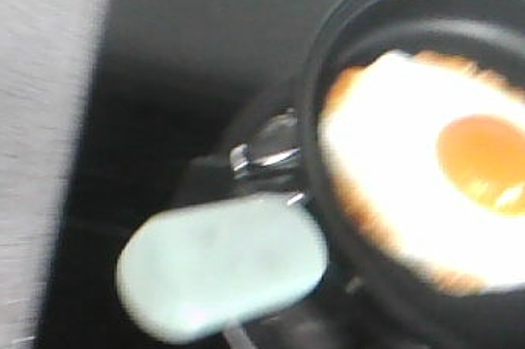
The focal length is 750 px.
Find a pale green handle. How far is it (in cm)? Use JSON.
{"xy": [220, 272], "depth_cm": 19.2}
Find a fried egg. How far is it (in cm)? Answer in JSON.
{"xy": [456, 168], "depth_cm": 27.6}
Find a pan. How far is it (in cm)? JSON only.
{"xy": [524, 315], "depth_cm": 26.7}
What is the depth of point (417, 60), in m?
0.300
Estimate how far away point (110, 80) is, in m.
0.345
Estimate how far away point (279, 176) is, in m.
0.270
